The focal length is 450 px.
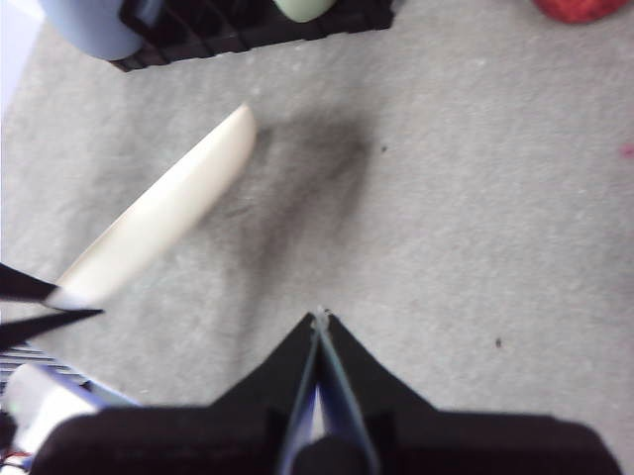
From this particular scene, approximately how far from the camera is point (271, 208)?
1.299ft

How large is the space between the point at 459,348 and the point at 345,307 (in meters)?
0.087

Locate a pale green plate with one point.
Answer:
(302,9)

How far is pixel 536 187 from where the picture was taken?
0.926 feet

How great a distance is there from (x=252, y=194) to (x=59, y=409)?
319 mm

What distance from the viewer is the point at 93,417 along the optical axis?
56 millimetres

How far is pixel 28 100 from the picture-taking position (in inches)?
30.11

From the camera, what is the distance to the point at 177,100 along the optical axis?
20.53 inches

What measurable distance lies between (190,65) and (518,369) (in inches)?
18.53

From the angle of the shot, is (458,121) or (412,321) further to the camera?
(458,121)

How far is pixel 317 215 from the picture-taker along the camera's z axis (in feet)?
1.206

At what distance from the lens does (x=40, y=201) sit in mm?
636

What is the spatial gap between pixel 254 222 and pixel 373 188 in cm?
12.0

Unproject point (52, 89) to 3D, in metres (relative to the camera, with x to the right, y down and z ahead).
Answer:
(-0.437, -0.236, 0.720)

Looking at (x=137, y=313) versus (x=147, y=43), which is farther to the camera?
(x=147, y=43)

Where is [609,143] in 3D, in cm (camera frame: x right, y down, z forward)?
(16.9, -5.5, 26.7)

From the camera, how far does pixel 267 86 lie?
0.445 metres

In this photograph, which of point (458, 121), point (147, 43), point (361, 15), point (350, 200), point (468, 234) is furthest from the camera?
point (147, 43)
